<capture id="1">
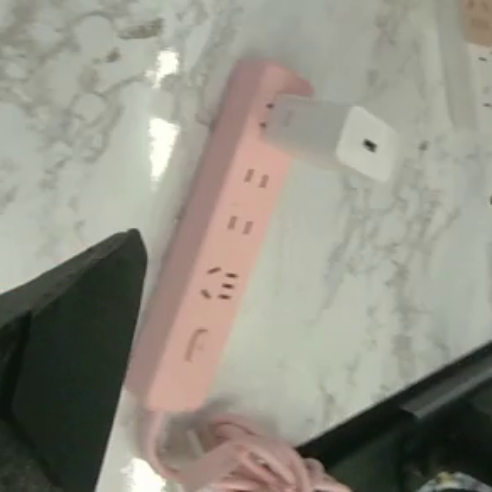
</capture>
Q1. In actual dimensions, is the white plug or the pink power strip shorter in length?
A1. white plug

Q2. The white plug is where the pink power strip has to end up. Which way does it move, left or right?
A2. right

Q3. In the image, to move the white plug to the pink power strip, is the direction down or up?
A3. down

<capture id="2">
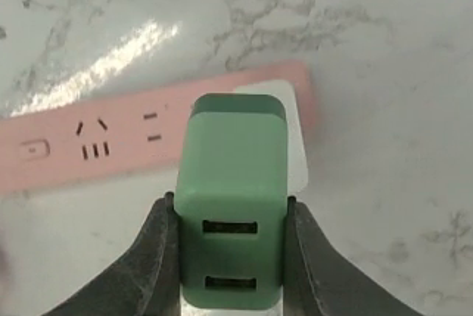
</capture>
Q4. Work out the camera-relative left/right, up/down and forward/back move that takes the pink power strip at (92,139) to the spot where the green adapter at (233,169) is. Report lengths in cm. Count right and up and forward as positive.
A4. (+8.5, -0.5, -19.3)

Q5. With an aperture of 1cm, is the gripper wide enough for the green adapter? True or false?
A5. false

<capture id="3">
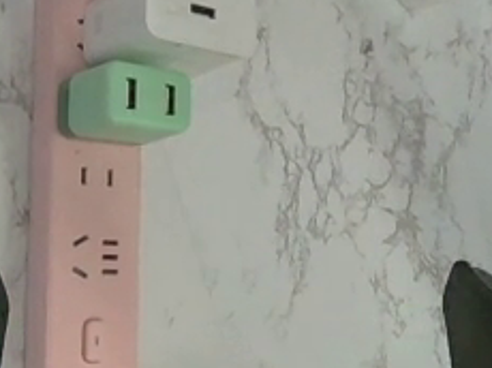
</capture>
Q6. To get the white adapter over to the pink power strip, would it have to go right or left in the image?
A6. left

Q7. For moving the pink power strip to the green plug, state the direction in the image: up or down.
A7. up

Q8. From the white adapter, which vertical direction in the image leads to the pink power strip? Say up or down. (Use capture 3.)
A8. down

